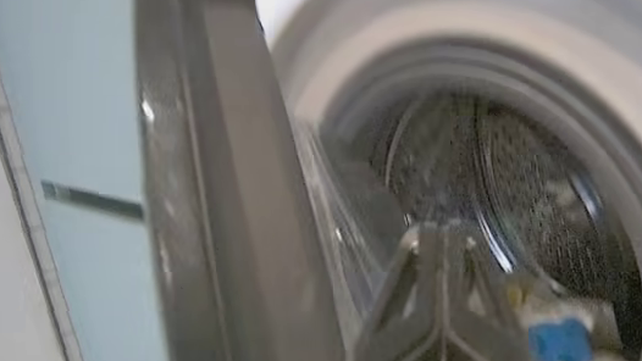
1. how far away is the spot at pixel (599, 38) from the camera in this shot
Roughly 284 mm.
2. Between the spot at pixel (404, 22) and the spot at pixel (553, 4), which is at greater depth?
The spot at pixel (404, 22).
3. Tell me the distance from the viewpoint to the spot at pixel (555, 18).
Roughly 300 mm.
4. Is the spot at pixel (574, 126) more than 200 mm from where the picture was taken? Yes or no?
Yes.
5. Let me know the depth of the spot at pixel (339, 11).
Roughly 427 mm.
